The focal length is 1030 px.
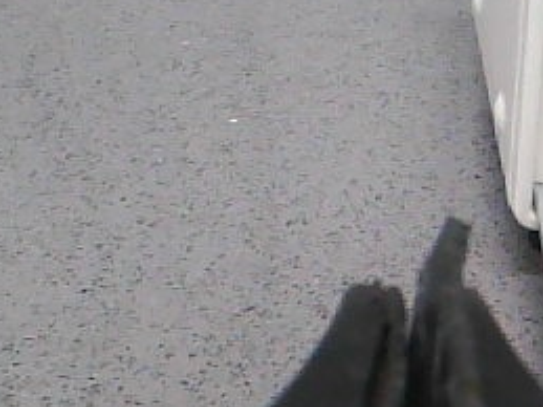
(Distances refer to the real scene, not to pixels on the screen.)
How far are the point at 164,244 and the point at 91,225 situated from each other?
3.7cm

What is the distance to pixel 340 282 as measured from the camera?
0.420m

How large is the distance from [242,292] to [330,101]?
6.42 inches

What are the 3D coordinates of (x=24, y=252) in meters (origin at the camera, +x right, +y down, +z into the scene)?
(-0.101, 0.020, 0.452)

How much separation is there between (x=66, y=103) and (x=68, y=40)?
7.9cm

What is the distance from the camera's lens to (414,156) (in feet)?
1.629

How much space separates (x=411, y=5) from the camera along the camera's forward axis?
64.9cm

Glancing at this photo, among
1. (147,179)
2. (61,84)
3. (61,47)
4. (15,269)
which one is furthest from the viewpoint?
(61,47)

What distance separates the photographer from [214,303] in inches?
16.34

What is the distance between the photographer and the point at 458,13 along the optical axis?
0.636 metres

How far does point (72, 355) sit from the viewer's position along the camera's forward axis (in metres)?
0.396

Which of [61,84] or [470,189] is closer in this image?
[470,189]

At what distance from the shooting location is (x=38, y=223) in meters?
0.471

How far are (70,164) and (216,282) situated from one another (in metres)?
0.122

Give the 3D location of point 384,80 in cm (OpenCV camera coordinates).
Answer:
(6.2, -6.8, 56.3)

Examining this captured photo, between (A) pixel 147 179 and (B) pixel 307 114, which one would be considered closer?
(A) pixel 147 179

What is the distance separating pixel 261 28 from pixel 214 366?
29.4cm

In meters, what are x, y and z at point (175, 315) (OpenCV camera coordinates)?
(-0.036, 0.043, 0.411)

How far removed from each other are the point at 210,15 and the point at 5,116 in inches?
6.09

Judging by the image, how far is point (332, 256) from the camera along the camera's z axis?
43.3cm

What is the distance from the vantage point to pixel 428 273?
0.413ft

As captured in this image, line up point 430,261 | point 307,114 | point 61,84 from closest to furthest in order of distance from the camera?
1. point 430,261
2. point 307,114
3. point 61,84

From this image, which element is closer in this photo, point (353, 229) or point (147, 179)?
point (353, 229)
